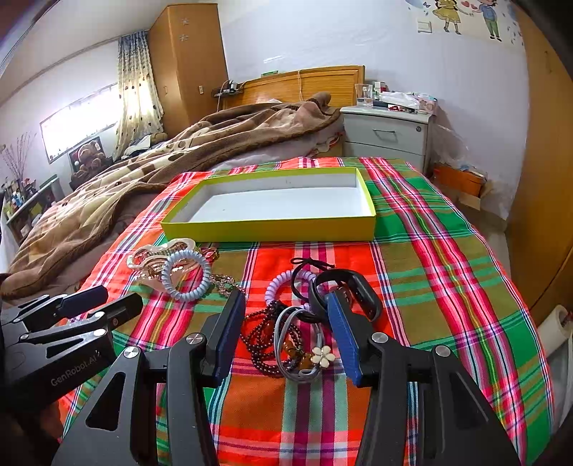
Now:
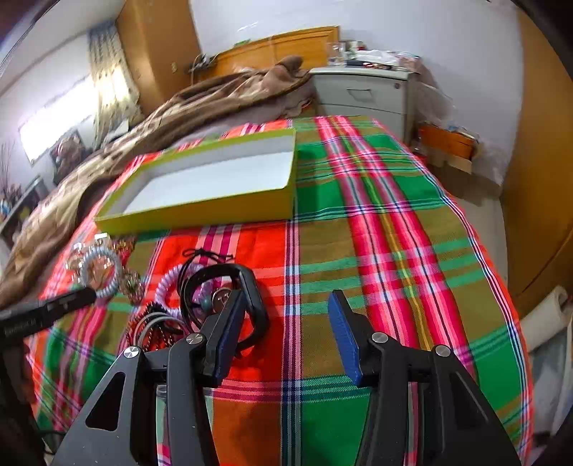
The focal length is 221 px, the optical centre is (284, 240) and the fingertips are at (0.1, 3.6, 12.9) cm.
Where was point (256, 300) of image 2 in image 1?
[372, 296]
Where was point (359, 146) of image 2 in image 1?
[405, 187]
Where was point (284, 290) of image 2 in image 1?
[381, 290]
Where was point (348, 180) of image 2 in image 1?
[405, 214]
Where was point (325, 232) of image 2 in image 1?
[399, 251]
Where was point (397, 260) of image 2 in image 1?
[448, 270]
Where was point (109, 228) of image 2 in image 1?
[176, 234]
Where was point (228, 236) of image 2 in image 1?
[323, 250]
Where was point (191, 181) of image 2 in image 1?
[263, 202]
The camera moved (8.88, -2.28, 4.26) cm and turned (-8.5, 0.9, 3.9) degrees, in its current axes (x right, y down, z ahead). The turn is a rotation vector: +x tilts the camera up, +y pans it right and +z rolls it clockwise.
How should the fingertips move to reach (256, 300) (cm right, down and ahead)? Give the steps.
In image 1: (372, 296)
Lens distortion: too large to triangulate
Estimated depth ≈ 13.0 cm
Right of the camera = (x - centre x) × depth / focal length = (256 - 284) × 13.0 / 221 = -1.6 cm
Down from the camera = (y - centre y) × depth / focal length = (300 - 240) × 13.0 / 221 = 3.5 cm
From the fingertips = (right, down, depth) - fingertips = (-1.6, 3.5, 13.0) - (0.1, 3.6, 12.9) = (-1.7, -0.1, 0.1) cm
Would closing now pinch that exact spot? yes
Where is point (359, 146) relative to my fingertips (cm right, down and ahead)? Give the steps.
In image 1: (405, 187)
Lens distortion: too large to triangulate
Estimated depth ≈ 27.3 cm
Right of the camera ≈ 10.3 cm
Down from the camera ≈ -13.0 cm
From the fingertips = (right, down, depth) - fingertips = (10.3, -13.0, 27.3) - (0.1, 3.6, 12.9) = (10.2, -16.6, 14.4) cm
Would closing now pinch that exact spot? no
